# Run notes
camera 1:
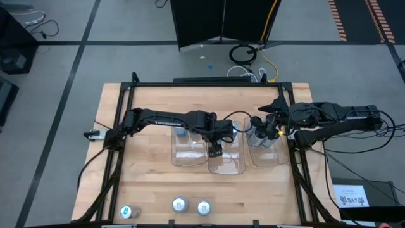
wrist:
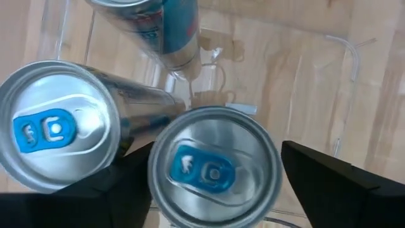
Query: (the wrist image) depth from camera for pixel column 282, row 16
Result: 214 millimeters
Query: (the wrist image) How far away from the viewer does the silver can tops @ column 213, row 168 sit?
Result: 76 millimeters
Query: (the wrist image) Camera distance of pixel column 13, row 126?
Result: 75 millimeters
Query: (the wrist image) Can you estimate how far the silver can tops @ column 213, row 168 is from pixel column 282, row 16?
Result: 202 millimeters
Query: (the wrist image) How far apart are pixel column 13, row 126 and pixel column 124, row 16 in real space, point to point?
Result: 58 millimeters
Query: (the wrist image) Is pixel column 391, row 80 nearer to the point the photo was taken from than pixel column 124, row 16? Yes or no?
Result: No
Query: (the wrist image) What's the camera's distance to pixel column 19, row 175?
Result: 75 millimeters
